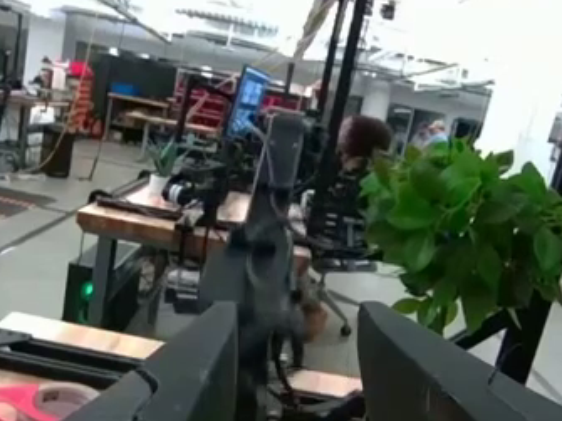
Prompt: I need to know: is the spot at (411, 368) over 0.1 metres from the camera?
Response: no

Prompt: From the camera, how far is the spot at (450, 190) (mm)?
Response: 487 millimetres

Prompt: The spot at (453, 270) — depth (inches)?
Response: 19.1 inches

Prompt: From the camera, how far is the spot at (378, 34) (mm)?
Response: 5269 millimetres

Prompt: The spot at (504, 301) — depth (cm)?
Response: 49.0 centimetres

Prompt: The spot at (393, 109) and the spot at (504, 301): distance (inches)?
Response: 202.9 inches

